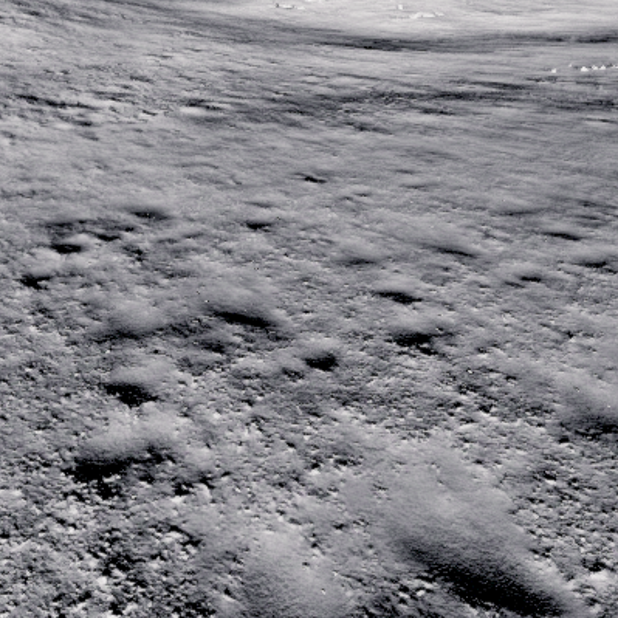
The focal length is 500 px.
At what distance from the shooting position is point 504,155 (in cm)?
1372

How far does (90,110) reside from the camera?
16559mm

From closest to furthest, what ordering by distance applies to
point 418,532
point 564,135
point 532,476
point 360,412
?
point 418,532 → point 532,476 → point 360,412 → point 564,135

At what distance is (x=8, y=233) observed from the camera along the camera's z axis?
8796 millimetres

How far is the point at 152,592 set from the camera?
398cm

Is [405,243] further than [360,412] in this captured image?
Yes

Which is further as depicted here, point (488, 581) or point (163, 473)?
point (163, 473)

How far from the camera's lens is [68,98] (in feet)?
58.9

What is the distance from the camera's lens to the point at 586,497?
505 cm

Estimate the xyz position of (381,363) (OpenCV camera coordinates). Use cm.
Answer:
(87, 65, 641)

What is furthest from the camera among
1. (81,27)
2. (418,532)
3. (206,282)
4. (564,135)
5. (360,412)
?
(81,27)

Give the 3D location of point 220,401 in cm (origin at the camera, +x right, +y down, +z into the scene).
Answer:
(-103, 104, 568)

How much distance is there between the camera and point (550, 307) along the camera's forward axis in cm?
767

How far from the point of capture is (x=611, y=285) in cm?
827

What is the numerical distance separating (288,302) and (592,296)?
457cm

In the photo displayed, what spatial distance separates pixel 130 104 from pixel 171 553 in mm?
17380

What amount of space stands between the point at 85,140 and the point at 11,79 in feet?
33.9

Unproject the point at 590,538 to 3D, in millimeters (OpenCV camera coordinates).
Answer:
(2364, 1922, 4723)

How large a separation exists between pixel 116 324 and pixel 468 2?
7101cm

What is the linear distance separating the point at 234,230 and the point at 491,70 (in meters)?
23.3

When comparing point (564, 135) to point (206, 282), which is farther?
point (564, 135)

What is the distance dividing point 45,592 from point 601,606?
4282mm

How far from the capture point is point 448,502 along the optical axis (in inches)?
192
